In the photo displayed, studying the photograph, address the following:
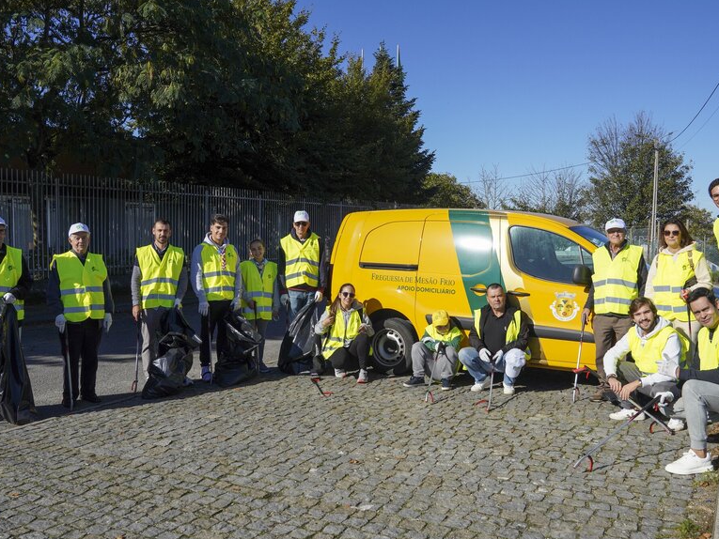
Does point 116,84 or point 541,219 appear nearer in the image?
point 541,219

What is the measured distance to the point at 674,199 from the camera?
1380 inches

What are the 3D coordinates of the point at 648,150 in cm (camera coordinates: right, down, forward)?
(1395, -572, 3456)

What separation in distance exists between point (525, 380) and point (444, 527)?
4.13 meters

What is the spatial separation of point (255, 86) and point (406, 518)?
14.3 m

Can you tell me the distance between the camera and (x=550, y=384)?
7763 mm

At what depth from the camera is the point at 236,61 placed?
17204mm

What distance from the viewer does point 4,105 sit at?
15306mm

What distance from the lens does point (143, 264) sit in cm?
748

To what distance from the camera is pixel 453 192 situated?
49300mm

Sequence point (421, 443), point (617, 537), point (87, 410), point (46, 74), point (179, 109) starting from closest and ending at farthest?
1. point (617, 537)
2. point (421, 443)
3. point (87, 410)
4. point (46, 74)
5. point (179, 109)

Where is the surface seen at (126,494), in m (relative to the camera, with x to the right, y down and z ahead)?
(-1.49, 1.44, 4.62)

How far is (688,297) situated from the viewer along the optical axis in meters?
5.25

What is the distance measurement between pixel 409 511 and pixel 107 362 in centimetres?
612

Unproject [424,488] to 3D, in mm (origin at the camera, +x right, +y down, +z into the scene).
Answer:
(427, 1442, 4697)

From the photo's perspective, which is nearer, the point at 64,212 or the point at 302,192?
the point at 64,212

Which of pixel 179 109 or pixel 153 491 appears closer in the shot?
pixel 153 491

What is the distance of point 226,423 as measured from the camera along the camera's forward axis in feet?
20.5

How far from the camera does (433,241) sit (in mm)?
7990

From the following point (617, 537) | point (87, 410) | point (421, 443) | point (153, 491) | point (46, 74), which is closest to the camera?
point (617, 537)

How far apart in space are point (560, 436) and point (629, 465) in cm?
78

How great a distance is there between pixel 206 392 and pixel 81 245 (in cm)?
193

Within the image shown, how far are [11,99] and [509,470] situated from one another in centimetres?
1374
